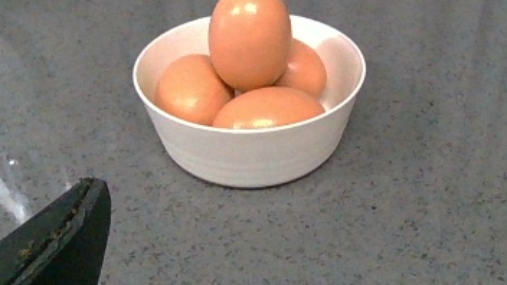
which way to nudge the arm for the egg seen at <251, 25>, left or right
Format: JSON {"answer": "left"}
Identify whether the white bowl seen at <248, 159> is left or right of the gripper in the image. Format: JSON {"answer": "left"}
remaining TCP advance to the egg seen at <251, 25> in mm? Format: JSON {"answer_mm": 175}
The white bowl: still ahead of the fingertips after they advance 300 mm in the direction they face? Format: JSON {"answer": false}
